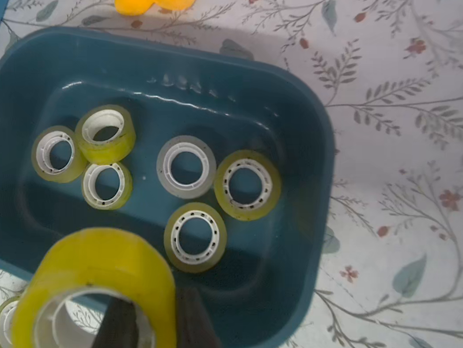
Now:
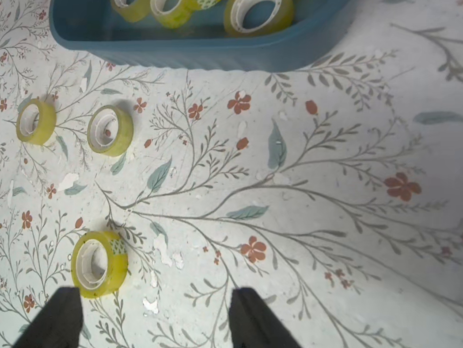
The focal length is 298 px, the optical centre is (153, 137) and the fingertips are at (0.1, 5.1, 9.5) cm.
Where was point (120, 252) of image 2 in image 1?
out of view
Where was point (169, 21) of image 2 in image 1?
[103, 206]
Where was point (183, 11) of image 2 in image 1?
[120, 201]
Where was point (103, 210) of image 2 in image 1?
out of view
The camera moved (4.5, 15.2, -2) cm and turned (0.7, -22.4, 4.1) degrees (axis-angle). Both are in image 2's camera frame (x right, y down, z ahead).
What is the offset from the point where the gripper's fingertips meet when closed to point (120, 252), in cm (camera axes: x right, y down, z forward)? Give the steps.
In image 1: out of view, so can't triangulate
Depth by eye ~ 24.3 cm
Right of the camera ~ -2.7 cm
Down from the camera ~ 8.8 cm
From the fingertips = (right, down, depth) - fingertips = (-2.7, 8.8, 24.3) - (0.1, 5.1, 9.5) = (-2.8, 3.7, 14.8) cm
Between the fingers? no
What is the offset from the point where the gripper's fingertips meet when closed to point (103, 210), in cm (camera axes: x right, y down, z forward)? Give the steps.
In image 1: out of view, so can't triangulate
Depth by eye ~ 27.4 cm
Right of the camera ~ -4.7 cm
Down from the camera ~ 6.3 cm
From the fingertips = (right, down, depth) - fingertips = (-4.7, 6.3, 27.4) - (0.1, 5.1, 9.5) = (-4.8, 1.2, 17.9) cm
Between the fingers? no
